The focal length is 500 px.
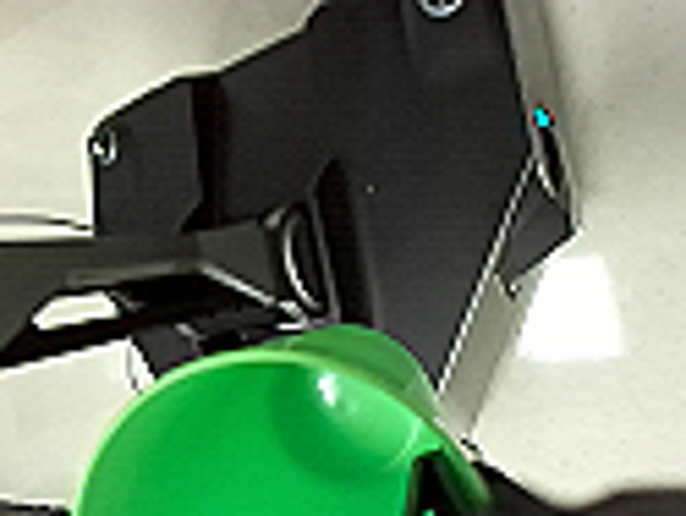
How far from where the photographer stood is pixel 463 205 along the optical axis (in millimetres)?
476

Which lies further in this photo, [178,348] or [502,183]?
[178,348]

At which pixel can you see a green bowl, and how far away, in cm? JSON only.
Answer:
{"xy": [271, 441], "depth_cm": 19.0}

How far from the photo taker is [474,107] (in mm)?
482

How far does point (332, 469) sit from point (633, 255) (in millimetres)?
645

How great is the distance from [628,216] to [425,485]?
684 millimetres

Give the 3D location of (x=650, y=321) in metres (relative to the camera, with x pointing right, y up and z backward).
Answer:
(0.433, -0.089, -0.674)

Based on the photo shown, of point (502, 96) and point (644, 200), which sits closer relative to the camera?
point (502, 96)

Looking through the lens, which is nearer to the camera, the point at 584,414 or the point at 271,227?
the point at 271,227

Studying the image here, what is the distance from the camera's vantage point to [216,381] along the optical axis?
0.177 meters

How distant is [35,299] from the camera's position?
32.6 centimetres

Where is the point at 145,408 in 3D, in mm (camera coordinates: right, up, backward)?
(-63, -48, -162)

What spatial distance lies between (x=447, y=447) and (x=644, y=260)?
0.669 m

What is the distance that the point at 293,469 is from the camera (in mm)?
191

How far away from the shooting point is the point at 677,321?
0.660 meters

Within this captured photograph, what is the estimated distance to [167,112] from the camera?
0.711 meters

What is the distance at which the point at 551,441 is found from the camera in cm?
73.8

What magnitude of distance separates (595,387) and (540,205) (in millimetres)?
385
